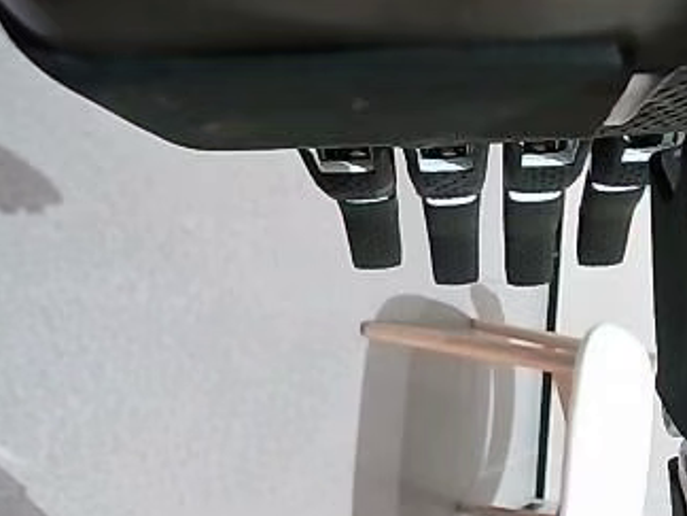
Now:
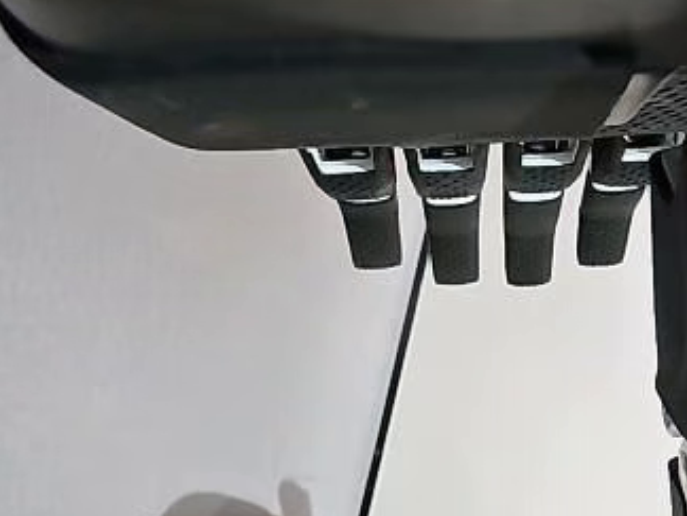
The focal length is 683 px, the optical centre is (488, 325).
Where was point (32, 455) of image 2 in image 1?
[256, 260]
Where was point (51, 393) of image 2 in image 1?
[258, 200]
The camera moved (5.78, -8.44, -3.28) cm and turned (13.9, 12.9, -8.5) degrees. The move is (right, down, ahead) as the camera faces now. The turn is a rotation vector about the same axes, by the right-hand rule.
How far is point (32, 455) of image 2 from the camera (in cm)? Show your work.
Same point in image 1: (256, 260)
Lens distortion: small
Without the rotation = (256, 260) rotated by (-13.9, -12.9, 8.5) degrees = (68, 379)
Parallax in y = 379 - 455 = -76 px
Pixels from centre = 379 - 325 = 54 px
Depth = (focal length × move down - pixels from centre × move ahead) / parallax = (683 × (-8.44) - 54 × (-3.28)) / (-76) = (-5764.52 - (-177.12)) / (-76) = -5587.4 / (-76) = 73.5 cm
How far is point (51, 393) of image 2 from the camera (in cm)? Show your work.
Same point in image 1: (258, 200)
Lens distortion: small
Without the rotation = (258, 200) rotated by (-13.9, -12.9, 8.5) degrees = (88, 315)
Parallax in y = 315 - 393 = -78 px
Pixels from centre = 315 - 325 = -10 px
Depth = (focal length × move down - pixels from centre × move ahead) / parallax = (683 × (-8.44) - (-10) × (-3.28)) / (-78) = (-5764.52 - 32.8) / (-78) = -5797.32 / (-78) = 74.3 cm
